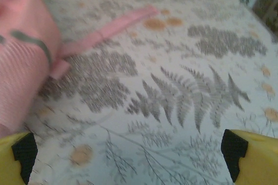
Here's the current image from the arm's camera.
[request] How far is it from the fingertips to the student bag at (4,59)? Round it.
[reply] About 5 inches
